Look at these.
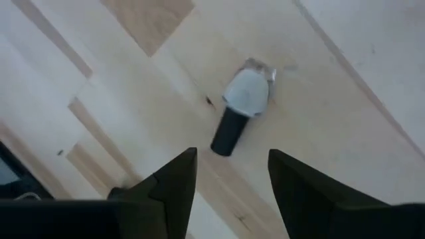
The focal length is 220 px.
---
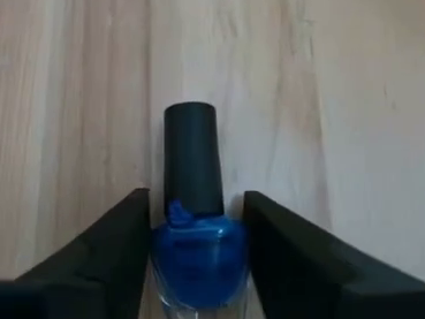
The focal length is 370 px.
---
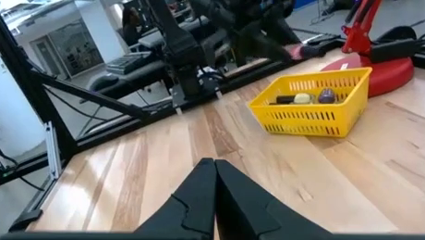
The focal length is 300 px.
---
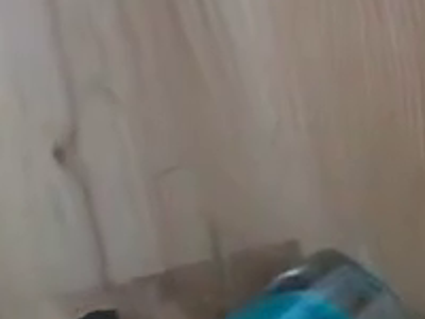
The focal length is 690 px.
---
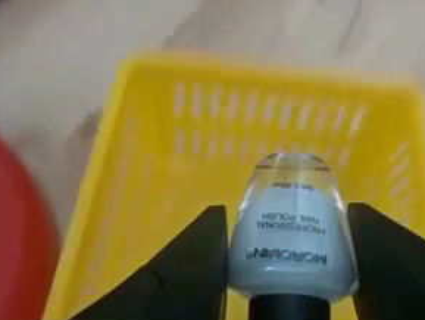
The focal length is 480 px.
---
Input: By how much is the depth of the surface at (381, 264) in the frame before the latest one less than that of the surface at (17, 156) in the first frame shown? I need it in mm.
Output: 112 millimeters
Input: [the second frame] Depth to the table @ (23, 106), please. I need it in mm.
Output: 109 millimeters
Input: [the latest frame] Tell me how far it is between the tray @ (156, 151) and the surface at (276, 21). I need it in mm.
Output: 113 millimeters
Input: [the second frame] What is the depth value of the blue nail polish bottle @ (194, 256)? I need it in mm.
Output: 92 millimeters
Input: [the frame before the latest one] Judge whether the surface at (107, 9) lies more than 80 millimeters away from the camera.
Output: Yep
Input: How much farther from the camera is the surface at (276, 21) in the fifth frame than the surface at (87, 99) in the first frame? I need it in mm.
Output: 91 millimeters
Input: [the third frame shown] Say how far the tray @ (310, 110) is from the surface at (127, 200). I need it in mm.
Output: 308 millimeters
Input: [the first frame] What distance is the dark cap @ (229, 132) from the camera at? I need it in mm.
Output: 133 millimeters
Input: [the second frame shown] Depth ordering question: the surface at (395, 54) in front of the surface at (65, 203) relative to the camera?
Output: Nope
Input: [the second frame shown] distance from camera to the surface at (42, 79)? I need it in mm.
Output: 112 millimeters
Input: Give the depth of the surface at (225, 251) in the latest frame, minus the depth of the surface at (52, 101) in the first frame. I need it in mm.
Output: -98 millimeters
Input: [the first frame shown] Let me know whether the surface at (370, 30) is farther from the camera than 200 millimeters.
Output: Nope
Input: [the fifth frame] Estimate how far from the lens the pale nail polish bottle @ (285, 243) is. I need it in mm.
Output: 89 millimeters
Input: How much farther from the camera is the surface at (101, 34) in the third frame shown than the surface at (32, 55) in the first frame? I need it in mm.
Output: 4395 millimeters
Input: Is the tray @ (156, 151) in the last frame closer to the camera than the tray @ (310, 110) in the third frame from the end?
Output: Yep
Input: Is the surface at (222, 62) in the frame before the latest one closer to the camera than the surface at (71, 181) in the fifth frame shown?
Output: Yep
